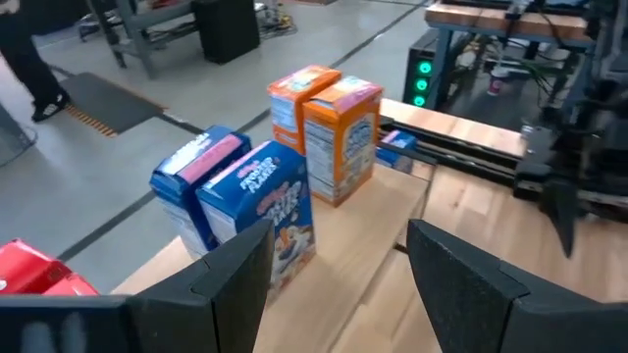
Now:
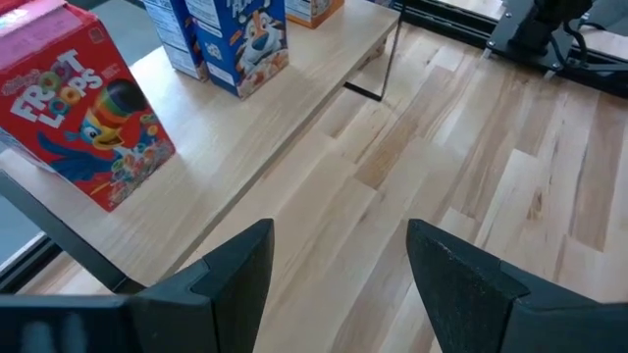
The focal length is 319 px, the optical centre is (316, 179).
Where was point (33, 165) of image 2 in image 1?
out of view
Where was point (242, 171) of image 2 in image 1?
out of view
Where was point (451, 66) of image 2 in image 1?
[482, 208]
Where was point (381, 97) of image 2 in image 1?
hidden
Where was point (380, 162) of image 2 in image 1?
[420, 337]
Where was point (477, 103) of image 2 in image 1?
[518, 253]
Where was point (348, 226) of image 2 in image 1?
out of view
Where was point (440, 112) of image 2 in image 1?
hidden
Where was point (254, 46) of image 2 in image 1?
[281, 257]
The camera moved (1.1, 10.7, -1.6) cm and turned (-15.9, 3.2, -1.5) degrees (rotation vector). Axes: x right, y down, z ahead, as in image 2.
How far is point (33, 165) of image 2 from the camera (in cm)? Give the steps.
Same point in image 1: out of view, so can't triangulate
Depth ≈ 26.4 cm
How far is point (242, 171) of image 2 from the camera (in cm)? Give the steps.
Same point in image 1: out of view, so can't triangulate
Depth ≈ 26.4 cm
